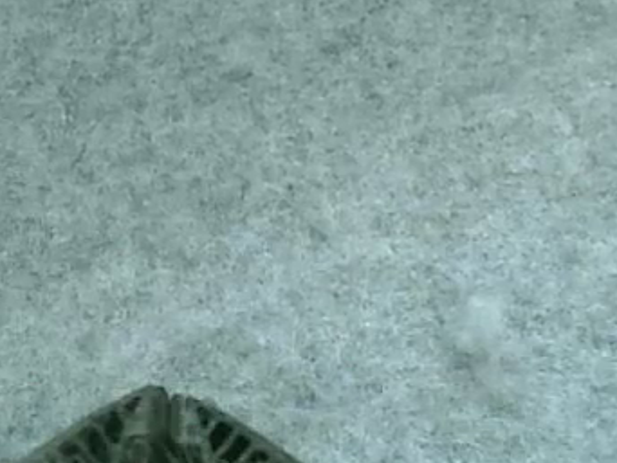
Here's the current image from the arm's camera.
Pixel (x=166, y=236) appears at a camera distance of 0.21 metres.
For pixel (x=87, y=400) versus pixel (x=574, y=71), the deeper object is pixel (x=574, y=71).
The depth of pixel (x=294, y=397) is 0.19 metres.
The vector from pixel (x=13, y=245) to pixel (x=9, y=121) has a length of 0.04 metres.
